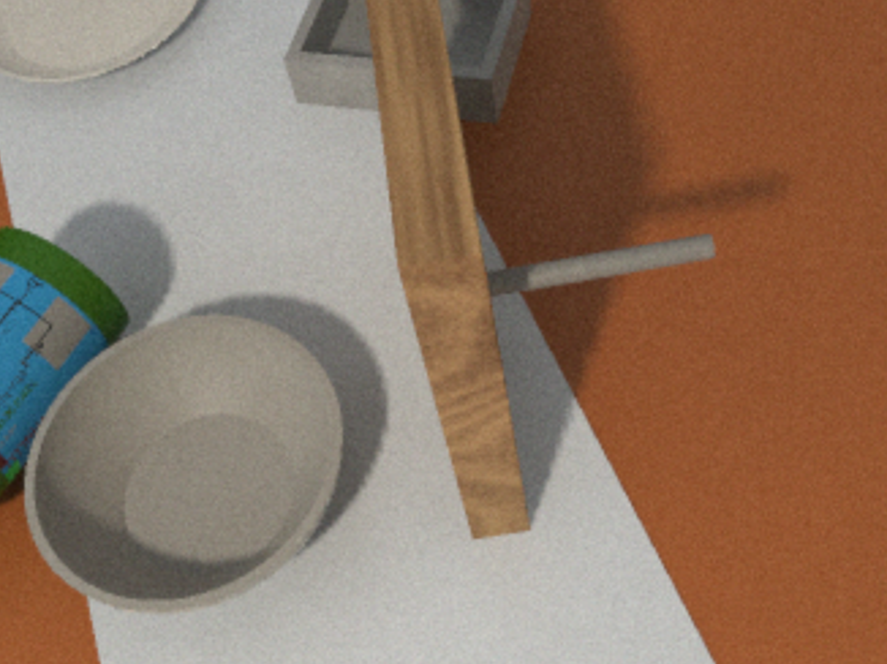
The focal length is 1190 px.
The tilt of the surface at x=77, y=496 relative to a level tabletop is 54 degrees.
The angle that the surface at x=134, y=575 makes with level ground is 49 degrees.
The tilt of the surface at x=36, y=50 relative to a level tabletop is 2 degrees.
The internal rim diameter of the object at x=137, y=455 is 113 millimetres.
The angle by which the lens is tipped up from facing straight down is 33 degrees.
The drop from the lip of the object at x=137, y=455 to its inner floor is 34 millimetres.
